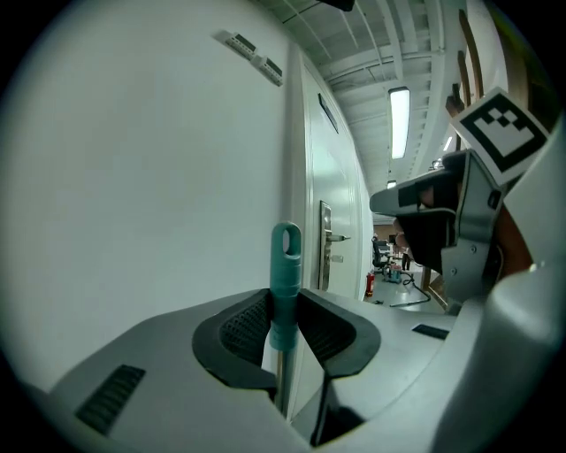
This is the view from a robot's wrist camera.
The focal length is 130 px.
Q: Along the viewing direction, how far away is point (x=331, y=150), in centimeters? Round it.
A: 62 centimeters
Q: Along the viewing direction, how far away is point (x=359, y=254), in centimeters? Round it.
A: 117 centimeters
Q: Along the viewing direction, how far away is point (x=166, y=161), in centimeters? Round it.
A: 12 centimeters
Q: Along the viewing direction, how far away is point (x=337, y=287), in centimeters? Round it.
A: 63 centimeters
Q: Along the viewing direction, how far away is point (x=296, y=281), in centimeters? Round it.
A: 10 centimeters
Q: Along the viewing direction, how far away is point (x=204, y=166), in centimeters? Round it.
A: 15 centimeters
